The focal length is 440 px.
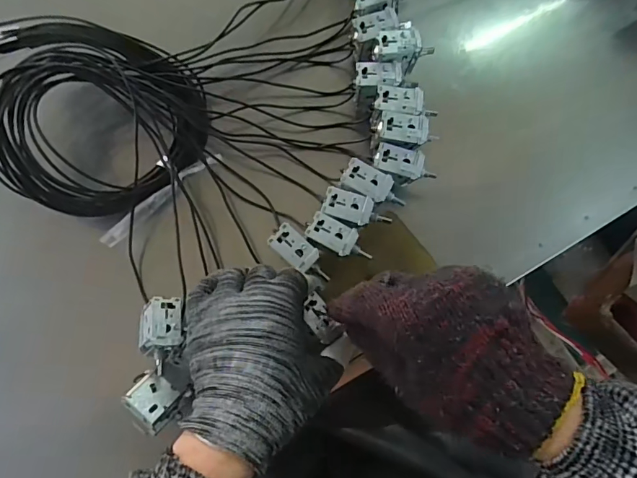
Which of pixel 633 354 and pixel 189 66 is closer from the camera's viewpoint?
pixel 189 66

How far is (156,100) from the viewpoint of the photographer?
0.409 m

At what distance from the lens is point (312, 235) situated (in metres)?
0.349

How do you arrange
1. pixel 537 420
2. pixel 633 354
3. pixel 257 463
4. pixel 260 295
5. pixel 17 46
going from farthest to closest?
pixel 633 354 > pixel 17 46 > pixel 260 295 > pixel 257 463 > pixel 537 420

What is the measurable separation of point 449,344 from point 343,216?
14.3cm

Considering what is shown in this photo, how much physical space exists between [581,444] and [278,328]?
0.587 ft

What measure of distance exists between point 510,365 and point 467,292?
0.046m

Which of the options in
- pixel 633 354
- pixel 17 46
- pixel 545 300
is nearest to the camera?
pixel 17 46

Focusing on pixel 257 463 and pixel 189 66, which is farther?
pixel 189 66

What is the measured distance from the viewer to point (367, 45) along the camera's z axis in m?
0.396

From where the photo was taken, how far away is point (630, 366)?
0.518 meters

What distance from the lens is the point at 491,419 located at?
228 millimetres

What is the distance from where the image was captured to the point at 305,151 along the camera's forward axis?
42.4cm

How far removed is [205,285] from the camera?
332 mm

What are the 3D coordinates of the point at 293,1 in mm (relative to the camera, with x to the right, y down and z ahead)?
(-25, -250, 469)

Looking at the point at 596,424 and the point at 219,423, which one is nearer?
the point at 596,424

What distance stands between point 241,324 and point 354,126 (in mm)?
229

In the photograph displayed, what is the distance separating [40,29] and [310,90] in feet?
0.800

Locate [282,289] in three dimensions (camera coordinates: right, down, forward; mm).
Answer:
(-25, 35, 307)

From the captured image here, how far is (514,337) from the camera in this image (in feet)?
0.803

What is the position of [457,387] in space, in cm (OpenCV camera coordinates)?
(7.5, 8.0, 23.4)

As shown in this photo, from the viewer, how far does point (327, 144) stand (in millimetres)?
425

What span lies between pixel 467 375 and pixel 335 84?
0.313 metres
